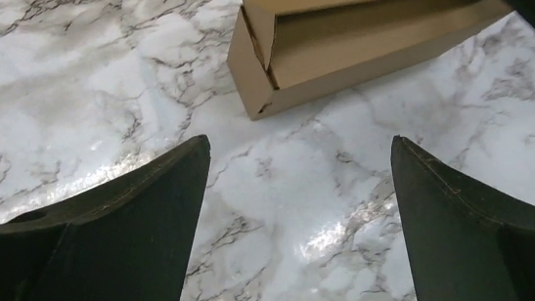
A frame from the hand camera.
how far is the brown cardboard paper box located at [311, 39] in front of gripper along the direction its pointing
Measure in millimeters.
82 mm
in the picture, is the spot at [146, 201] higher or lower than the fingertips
lower
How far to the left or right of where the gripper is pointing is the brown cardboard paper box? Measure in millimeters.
4 mm right
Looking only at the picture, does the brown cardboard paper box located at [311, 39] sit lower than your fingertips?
no
